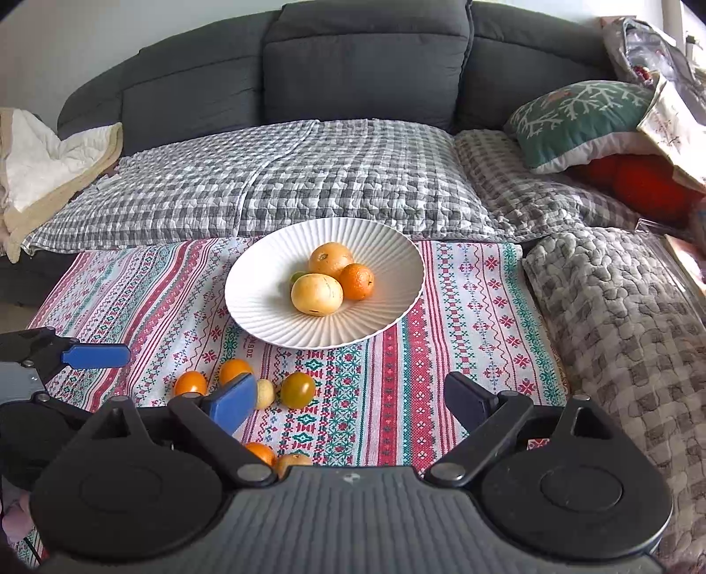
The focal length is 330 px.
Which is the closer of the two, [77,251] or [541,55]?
[77,251]

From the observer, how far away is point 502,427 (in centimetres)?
7.0

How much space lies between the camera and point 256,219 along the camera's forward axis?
45.9cm

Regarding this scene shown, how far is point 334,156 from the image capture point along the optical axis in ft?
1.801

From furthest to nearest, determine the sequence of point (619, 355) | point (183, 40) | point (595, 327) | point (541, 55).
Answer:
point (183, 40) → point (541, 55) → point (595, 327) → point (619, 355)

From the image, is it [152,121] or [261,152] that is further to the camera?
[152,121]

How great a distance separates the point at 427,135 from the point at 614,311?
599 mm

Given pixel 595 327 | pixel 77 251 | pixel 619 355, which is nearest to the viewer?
pixel 619 355

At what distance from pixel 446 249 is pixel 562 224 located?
0.165 meters

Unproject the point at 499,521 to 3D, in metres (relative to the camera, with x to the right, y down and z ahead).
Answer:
(0.024, 0.036, 0.040)

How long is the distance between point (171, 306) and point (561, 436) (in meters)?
0.416

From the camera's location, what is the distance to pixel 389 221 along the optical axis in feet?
1.381

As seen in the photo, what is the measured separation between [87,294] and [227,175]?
1.035 ft

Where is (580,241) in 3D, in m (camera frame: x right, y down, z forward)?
(0.269, -0.068, 0.312)

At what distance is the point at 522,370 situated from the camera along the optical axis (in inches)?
10.43

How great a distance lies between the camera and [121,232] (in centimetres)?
49.0

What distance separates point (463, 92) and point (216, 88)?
28.70 inches

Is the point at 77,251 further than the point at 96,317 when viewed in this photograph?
Yes

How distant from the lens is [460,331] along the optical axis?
0.312m

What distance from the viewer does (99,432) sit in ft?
0.197

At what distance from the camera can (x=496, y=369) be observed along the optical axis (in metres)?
0.270

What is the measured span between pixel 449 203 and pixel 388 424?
0.981 feet

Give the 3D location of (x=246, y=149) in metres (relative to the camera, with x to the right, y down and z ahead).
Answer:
(-0.232, -0.335, 0.652)
